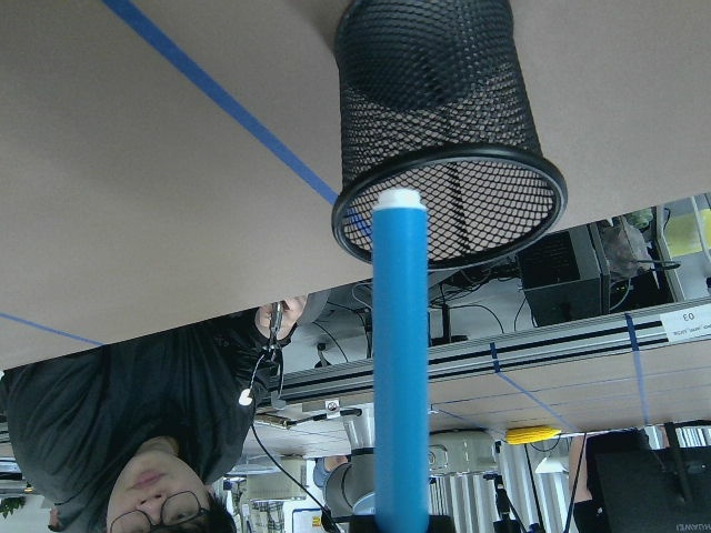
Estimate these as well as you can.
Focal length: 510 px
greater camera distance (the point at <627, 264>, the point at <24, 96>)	point at <627, 264>
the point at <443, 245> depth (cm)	24.3
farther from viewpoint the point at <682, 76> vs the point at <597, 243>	point at <597, 243>
